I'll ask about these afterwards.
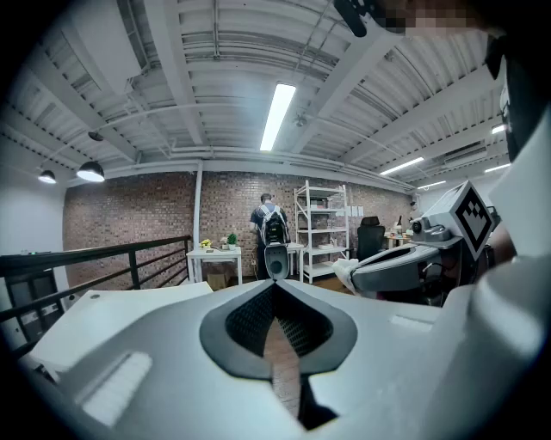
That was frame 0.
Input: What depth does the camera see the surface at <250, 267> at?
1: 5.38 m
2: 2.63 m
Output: 2
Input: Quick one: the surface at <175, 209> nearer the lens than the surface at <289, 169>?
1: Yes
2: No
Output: 1
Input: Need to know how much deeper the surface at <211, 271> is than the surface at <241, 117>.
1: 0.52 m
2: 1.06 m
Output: 1
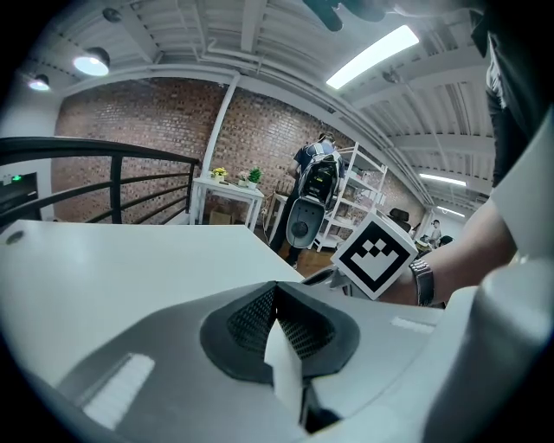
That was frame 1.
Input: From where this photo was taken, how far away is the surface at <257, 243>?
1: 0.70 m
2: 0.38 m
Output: 2
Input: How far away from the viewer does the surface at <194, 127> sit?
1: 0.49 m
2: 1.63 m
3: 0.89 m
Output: 2
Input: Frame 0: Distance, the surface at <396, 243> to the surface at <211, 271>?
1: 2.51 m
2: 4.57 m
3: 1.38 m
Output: 2
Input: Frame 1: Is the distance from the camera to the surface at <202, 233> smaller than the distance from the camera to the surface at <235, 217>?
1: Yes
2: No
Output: 1
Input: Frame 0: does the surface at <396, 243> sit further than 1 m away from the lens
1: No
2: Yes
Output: 2
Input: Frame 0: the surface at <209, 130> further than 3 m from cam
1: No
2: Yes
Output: 1
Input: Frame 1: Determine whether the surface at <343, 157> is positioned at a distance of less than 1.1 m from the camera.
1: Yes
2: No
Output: 2
